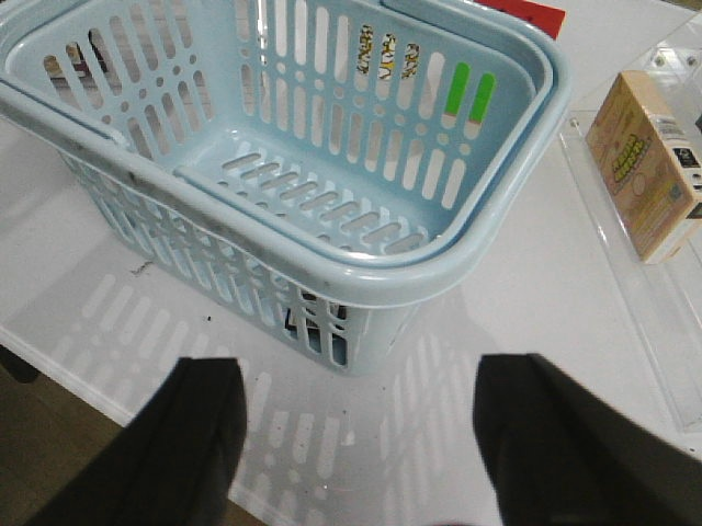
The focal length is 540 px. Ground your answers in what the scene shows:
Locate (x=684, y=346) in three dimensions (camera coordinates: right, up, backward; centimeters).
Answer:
(26.3, -7.5, -42.5)

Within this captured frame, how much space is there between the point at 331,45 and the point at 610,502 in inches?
15.29

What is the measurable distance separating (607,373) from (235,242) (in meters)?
0.31

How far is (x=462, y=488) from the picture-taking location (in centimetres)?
35.5

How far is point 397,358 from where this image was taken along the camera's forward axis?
0.41 metres

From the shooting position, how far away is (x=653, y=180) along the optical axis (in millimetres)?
442

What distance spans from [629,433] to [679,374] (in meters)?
0.40

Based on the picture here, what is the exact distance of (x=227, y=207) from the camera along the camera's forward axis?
0.795 ft

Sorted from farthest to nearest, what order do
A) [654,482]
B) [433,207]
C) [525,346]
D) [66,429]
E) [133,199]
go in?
[66,429], [433,207], [525,346], [133,199], [654,482]

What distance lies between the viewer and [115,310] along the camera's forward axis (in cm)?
41.8

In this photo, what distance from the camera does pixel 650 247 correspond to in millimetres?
449

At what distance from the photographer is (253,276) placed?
1.104ft

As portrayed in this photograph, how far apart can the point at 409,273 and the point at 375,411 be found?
18.7 centimetres

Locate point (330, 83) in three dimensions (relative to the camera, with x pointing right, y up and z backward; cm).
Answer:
(-1.4, 13.4, -43.5)

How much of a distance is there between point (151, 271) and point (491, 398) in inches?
15.23

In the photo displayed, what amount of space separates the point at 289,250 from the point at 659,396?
0.32 m

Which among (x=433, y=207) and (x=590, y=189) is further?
(x=590, y=189)

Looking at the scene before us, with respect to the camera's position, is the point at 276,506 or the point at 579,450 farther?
the point at 276,506

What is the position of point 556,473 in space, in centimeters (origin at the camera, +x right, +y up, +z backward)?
(3.0, -3.2, -7.9)

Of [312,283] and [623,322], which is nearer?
[312,283]

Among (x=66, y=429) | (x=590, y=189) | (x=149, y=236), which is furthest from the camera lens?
(x=66, y=429)

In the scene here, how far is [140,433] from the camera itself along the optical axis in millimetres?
87

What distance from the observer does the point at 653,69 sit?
1.614 feet
